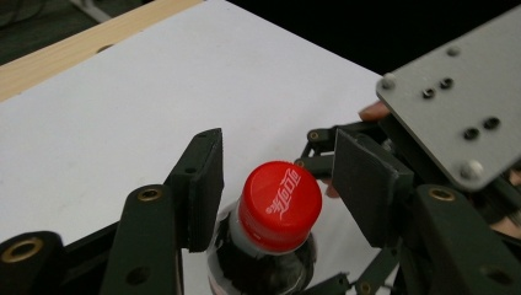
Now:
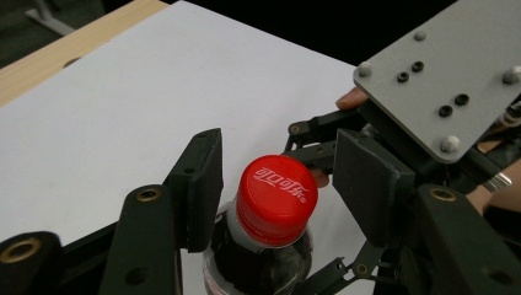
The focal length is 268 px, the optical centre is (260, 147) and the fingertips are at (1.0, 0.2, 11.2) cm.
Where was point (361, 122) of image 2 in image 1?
[382, 136]
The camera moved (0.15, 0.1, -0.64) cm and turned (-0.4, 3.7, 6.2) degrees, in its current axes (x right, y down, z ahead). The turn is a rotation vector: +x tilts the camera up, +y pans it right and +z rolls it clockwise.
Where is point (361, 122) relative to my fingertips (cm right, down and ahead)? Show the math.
Same point in image 1: (382, 136)
Lens distortion: small
Corrected for the turn = (382, 136) rotated by (0.4, -3.7, -6.2) degrees = (360, 123)
Parallax in x = 360 - 361 = -1 px, too small to triangulate
Estimated depth: about 17.7 cm
Right of the camera = (x - centre x) * depth / focal length = (361 - 260) * 17.7 / 268 = 6.7 cm
Down from the camera = (y - centre y) * depth / focal length = (122 - 147) * 17.7 / 268 = -1.7 cm
From the fingertips = (right, down, depth) - fingertips = (6.7, -1.7, 17.7) - (1.0, 0.2, 11.2) = (5.7, -1.9, 6.5) cm
Between the fingers? no
